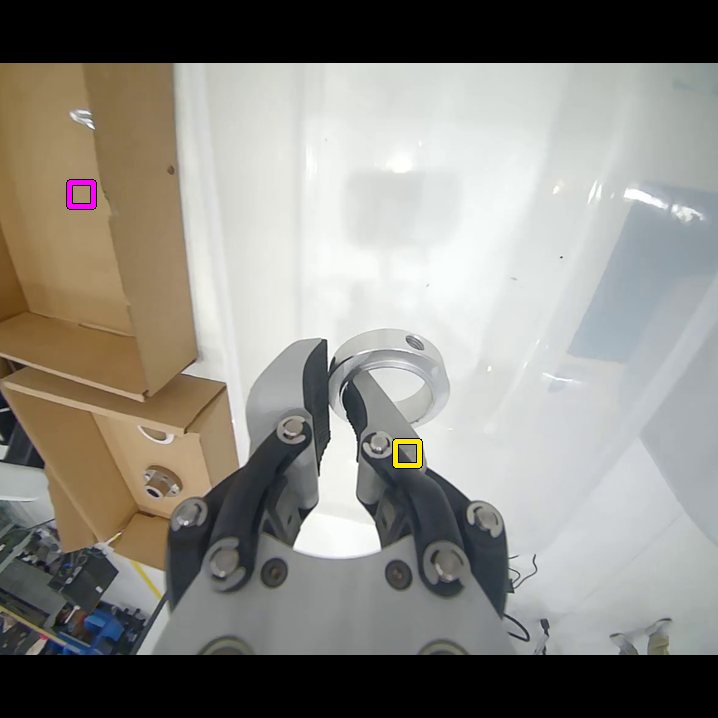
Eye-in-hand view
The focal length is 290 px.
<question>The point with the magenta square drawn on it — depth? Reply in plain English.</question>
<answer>About 20.2 centimeters.</answer>
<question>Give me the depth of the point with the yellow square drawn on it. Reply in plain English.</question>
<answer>About 9.1 centimeters.</answer>
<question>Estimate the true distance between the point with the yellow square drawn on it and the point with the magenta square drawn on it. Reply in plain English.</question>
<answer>About 30.2 centimeters apart.</answer>
